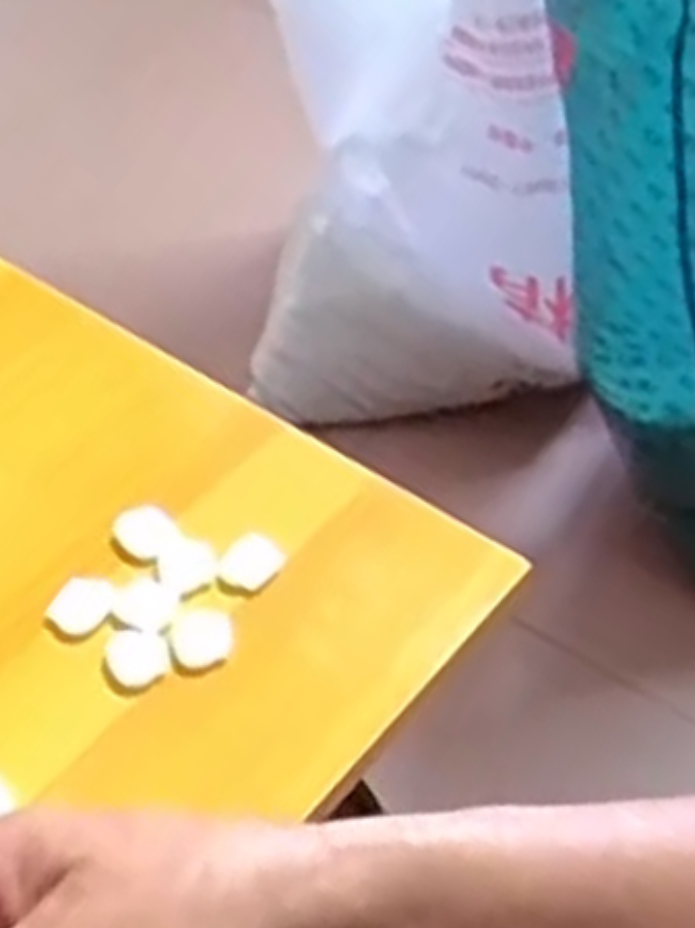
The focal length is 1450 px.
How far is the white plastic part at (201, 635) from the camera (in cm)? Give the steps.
Edges: (198, 605), (198, 673)
Physical size ≈ 2.4 cm
Size in the image = 673 - 605 = 68 px
Distance from the camera = focal length × physical size / size in the image = 1450 × 2.4 / 68 = 51.2 cm
